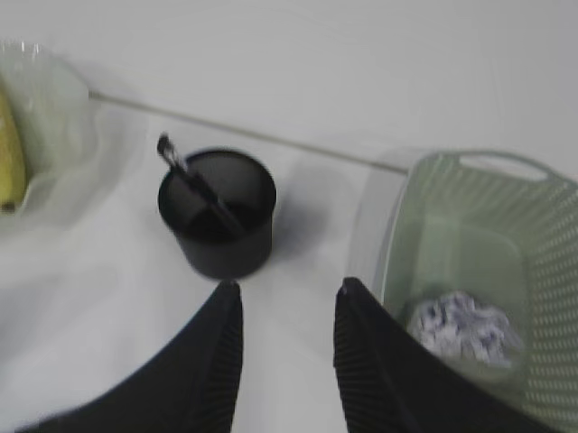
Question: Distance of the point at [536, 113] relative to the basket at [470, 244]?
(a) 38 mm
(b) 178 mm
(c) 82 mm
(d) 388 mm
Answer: (b)

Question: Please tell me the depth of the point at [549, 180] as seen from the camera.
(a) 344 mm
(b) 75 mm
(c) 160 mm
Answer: (a)

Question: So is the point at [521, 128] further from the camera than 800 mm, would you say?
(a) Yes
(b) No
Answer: (b)

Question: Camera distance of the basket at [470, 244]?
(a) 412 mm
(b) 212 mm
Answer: (a)

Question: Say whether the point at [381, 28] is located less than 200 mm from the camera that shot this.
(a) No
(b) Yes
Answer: (a)

